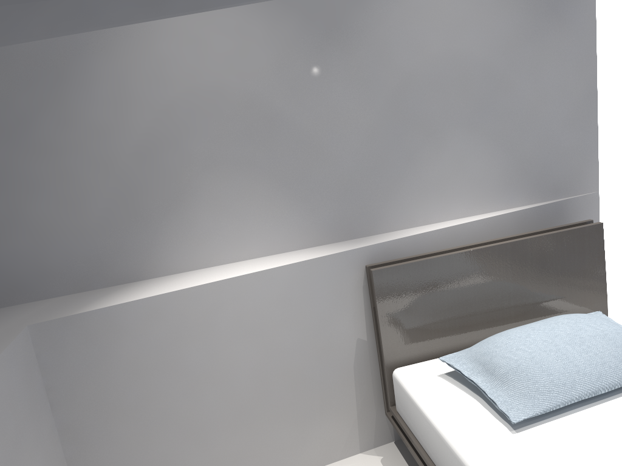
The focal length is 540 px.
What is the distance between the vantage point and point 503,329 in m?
2.24

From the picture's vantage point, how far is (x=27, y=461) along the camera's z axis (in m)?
1.62

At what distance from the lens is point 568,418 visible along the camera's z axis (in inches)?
65.7

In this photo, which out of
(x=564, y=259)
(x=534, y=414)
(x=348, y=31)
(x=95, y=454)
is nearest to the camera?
(x=534, y=414)

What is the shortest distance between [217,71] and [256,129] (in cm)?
26

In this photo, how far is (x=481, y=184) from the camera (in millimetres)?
2351

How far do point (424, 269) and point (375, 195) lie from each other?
14.7 inches

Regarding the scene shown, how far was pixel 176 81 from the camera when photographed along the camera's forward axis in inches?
78.8

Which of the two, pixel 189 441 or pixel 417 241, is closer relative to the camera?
pixel 189 441

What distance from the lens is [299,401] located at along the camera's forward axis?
7.14 ft

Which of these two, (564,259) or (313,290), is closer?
(313,290)

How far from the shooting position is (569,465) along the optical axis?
147cm

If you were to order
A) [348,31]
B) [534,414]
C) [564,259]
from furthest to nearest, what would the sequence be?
[564,259] > [348,31] > [534,414]

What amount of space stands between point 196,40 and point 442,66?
0.99m

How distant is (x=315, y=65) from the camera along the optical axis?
2.10 meters

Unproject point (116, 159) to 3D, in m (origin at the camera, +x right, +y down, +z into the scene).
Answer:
(-0.73, -0.28, 2.01)

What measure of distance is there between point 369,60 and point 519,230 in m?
0.99

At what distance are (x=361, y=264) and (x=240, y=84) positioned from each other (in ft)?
2.77

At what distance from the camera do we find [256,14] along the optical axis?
202 centimetres

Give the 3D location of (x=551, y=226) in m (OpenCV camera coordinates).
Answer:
(1.09, -0.03, 2.43)

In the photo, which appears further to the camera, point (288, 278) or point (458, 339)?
point (458, 339)

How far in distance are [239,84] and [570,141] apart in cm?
148

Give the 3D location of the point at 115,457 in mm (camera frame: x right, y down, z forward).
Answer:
(-714, 823, 1971)
